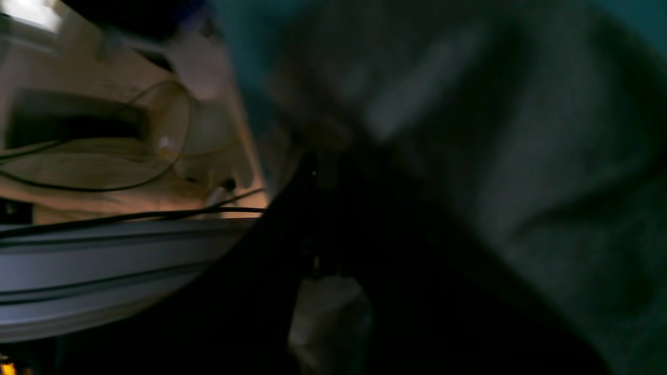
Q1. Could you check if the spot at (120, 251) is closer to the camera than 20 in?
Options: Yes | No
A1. Yes

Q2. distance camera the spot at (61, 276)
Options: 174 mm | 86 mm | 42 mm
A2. 174 mm

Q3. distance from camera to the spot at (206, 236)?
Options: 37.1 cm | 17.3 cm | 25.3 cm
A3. 25.3 cm

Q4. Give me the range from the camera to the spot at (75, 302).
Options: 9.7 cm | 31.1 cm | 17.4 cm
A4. 17.4 cm

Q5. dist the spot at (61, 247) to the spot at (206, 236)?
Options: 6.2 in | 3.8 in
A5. 3.8 in

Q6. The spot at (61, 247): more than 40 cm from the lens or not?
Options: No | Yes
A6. No

